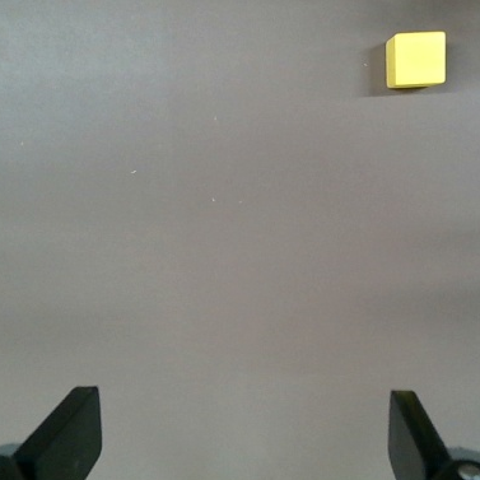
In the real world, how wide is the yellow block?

2.3 inches.

